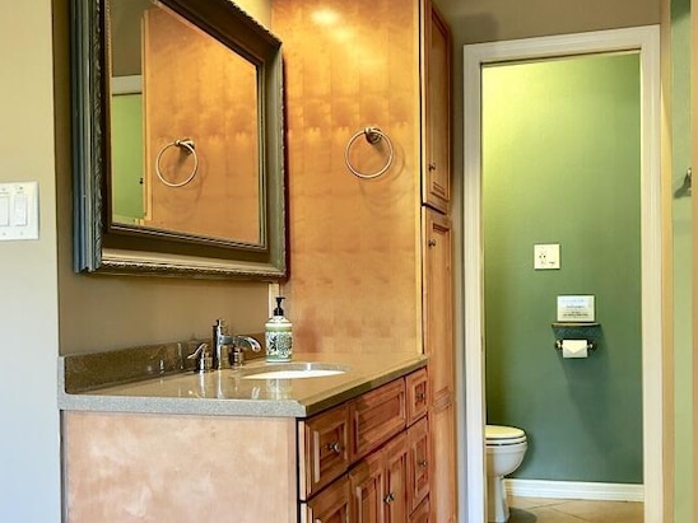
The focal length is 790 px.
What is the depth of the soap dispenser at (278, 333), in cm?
248.0
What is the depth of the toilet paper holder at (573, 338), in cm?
403.5
